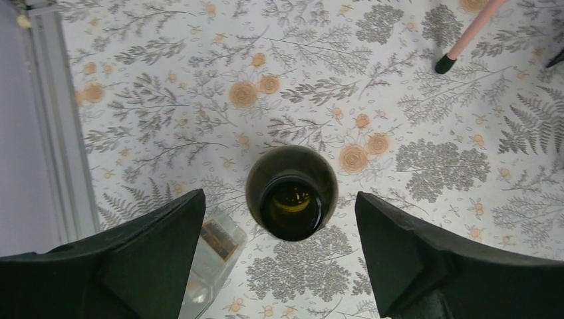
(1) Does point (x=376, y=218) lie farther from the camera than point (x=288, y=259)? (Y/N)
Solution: N
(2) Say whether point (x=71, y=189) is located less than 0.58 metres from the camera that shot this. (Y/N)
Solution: Y
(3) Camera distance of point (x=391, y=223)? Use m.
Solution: around 0.102 metres
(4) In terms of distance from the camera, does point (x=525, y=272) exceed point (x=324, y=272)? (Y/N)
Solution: N
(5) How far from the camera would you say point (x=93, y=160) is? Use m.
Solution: around 0.418 metres
